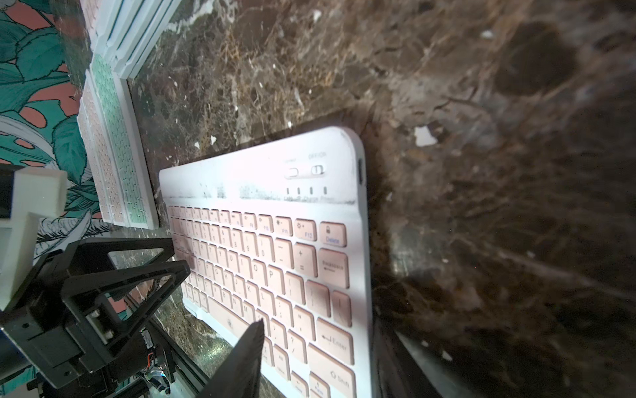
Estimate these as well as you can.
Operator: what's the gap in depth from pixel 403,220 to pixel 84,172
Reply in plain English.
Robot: The front-to-back separation from pixel 403,220 back to pixel 84,172 is 49.7 centimeters.
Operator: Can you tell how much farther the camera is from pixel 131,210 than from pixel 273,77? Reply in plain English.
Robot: The depth gap between pixel 273,77 and the farther pixel 131,210 is 23.3 centimeters.
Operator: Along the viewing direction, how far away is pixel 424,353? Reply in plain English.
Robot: The distance from the camera to pixel 424,353 is 9.2 centimeters.
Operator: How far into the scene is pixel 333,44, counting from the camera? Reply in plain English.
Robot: Pixel 333,44 is at a depth of 9.3 centimeters.
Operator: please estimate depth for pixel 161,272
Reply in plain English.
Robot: Pixel 161,272 appears at a camera distance of 19.5 centimeters.
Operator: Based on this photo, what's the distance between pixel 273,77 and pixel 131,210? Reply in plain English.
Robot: Going straight from pixel 273,77 to pixel 131,210 covers 36.1 centimeters.
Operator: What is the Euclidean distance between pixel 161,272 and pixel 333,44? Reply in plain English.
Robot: The estimated distance from pixel 333,44 to pixel 161,272 is 21.1 centimeters.
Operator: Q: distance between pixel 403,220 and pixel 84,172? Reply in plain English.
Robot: The direct distance between pixel 403,220 and pixel 84,172 works out to 81.5 centimeters.
